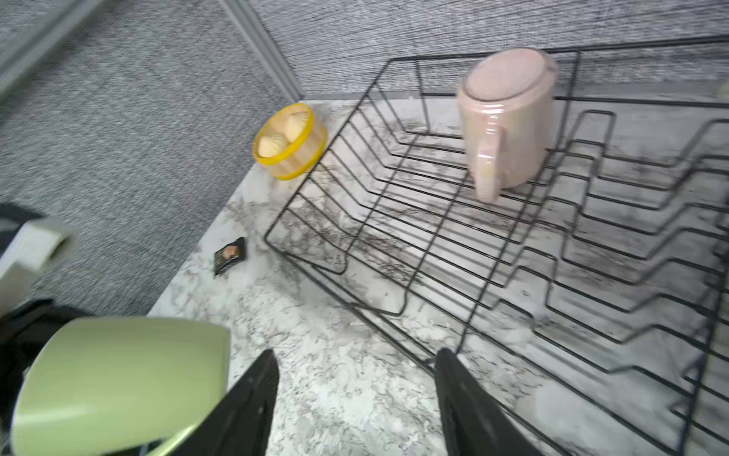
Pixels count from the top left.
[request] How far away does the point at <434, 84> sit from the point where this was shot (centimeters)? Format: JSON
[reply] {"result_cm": 49.5}
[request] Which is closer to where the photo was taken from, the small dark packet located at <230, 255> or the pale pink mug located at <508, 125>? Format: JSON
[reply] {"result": "pale pink mug"}
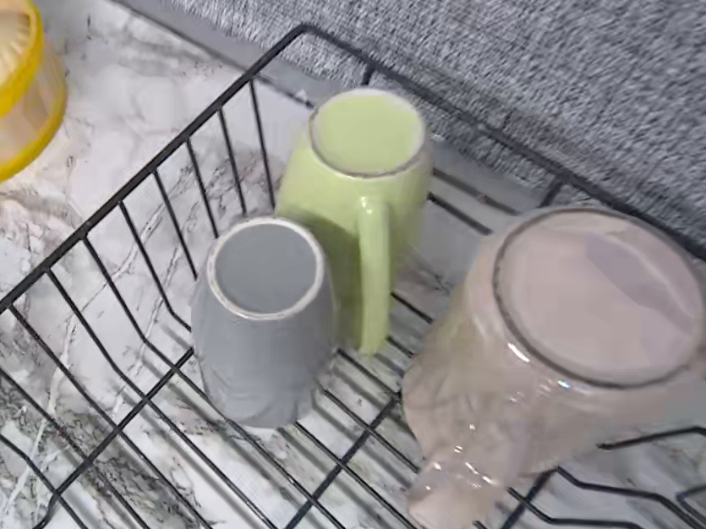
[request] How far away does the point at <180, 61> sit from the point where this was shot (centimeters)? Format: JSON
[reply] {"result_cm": 51.1}
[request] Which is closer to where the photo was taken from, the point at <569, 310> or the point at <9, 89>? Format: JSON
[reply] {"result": "point at <569, 310>"}
